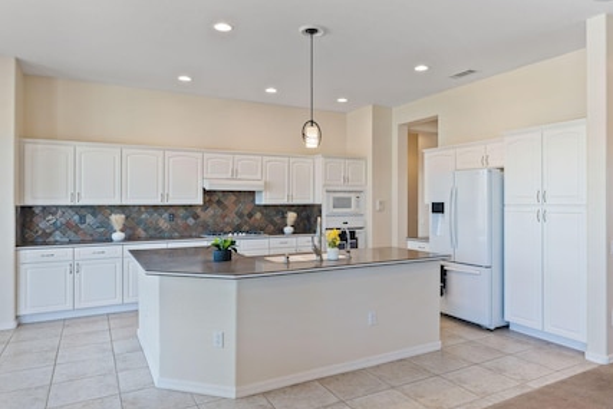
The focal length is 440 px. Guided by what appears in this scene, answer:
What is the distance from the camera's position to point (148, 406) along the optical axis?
3.16 metres

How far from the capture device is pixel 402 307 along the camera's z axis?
3.99 meters

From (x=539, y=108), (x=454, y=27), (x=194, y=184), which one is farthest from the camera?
(x=194, y=184)

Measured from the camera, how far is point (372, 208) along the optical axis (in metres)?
7.05

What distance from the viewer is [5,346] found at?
4.51 meters

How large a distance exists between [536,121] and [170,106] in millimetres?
4895

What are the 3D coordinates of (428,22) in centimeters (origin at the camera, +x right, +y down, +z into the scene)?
(109, -162, 378)

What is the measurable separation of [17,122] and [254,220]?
328 centimetres

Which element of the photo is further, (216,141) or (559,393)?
(216,141)

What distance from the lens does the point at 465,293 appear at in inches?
197

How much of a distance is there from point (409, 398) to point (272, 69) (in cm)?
385

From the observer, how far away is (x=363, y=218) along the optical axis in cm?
714

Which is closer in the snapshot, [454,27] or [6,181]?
[454,27]

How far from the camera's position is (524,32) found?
12.9 ft

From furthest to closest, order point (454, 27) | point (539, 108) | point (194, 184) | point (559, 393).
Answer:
point (194, 184) → point (539, 108) → point (454, 27) → point (559, 393)

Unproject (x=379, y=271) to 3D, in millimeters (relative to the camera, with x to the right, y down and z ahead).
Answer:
(664, 602, 3861)

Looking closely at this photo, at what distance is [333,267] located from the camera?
3.56 meters

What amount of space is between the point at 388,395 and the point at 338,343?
0.61 meters

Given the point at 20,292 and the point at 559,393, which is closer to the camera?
the point at 559,393

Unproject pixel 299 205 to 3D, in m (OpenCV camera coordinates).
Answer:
(-0.10, 0.02, 7.34)

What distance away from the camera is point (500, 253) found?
4780mm

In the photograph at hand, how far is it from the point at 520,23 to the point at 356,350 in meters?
3.23

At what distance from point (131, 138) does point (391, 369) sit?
15.3 ft
